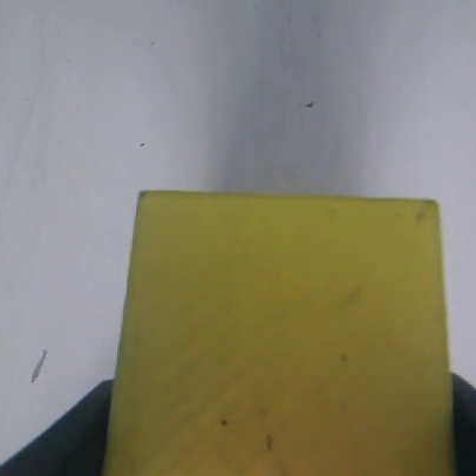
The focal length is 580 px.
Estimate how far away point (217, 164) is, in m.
0.275
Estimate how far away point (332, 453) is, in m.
0.096
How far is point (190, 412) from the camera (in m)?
0.101
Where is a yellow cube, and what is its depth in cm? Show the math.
Position in the image: (281, 386)
Endpoints: (120, 354), (447, 365)
Size in pixels = √((447 − 120)² + (365 − 354)²) = 327 px
Actual size ≈ 5.8 cm
Distance from the camera = focal length × actual size ÷ size in pixels = 580 × 5.8 ÷ 327 = 10.3 cm
